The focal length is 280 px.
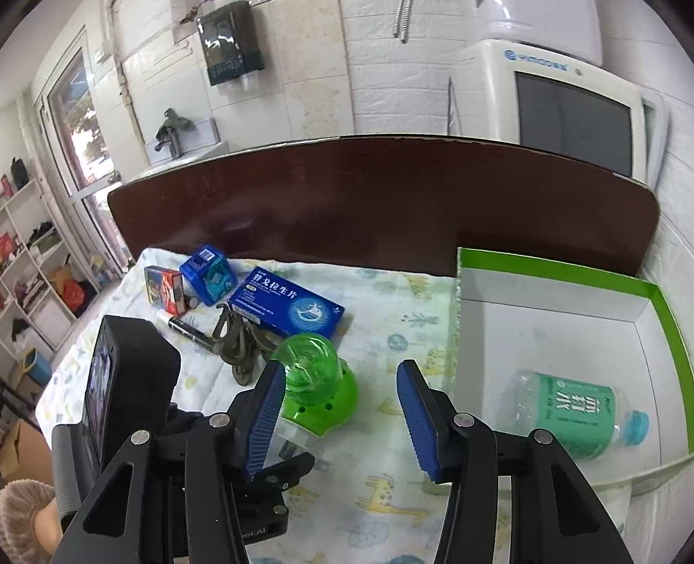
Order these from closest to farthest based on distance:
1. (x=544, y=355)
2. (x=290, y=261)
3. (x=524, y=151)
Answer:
1. (x=524, y=151)
2. (x=544, y=355)
3. (x=290, y=261)

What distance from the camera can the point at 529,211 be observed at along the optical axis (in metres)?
0.215

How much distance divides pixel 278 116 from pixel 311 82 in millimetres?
145

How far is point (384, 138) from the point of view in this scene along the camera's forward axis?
0.716ft

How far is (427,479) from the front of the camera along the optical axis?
6.39 inches

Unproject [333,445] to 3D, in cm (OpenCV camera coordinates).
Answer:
(-1.0, 12.8, 19.3)

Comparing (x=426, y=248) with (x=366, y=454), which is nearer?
(x=366, y=454)

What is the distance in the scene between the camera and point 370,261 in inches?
12.14

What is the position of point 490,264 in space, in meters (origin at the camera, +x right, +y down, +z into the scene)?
(0.138, -0.018, 0.245)

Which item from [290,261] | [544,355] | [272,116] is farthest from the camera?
[272,116]

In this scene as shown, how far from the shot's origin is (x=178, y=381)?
248 mm

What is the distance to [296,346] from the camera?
6.86 inches

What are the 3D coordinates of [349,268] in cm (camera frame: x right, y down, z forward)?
(0.2, -1.6, 31.8)

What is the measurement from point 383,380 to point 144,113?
120.5cm

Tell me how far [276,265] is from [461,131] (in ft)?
1.425

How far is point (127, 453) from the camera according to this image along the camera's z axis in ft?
0.164

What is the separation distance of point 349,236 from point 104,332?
9.57 inches

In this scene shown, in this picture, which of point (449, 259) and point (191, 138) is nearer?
point (449, 259)

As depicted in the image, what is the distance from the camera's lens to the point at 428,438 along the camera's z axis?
0.071m

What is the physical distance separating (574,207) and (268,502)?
32.5 centimetres

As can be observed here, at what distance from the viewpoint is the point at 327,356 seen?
168 mm

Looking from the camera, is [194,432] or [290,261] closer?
[194,432]

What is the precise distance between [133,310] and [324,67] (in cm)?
70.9
